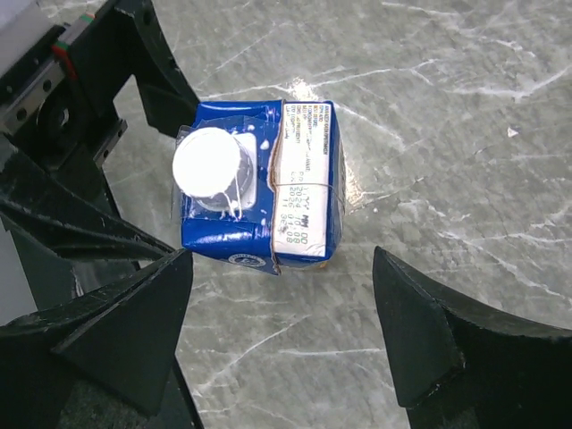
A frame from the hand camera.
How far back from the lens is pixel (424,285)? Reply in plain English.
About 0.100 m.
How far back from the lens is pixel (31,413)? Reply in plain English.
About 0.063 m.
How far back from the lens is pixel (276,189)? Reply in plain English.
About 0.142 m.
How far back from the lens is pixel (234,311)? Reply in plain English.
About 0.367 m.
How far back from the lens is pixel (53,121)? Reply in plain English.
About 0.195 m.
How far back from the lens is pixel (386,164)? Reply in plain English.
About 0.366 m.
